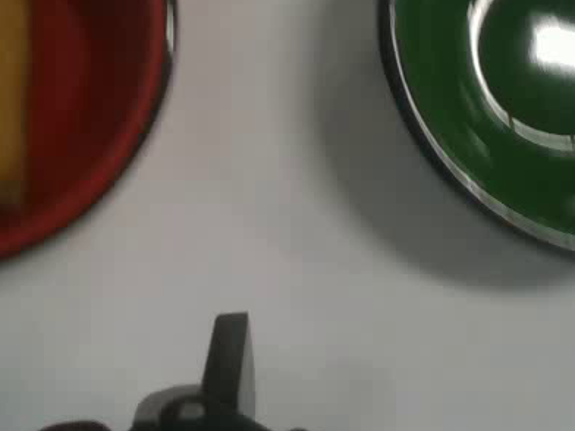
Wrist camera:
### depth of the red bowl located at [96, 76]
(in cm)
About 31.2 cm

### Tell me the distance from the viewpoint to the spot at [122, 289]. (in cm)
About 31.7 cm

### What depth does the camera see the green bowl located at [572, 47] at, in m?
About 0.325 m

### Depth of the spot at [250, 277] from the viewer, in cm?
About 32.0 cm

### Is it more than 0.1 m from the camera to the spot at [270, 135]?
Yep

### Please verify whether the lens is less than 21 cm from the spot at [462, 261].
Nope

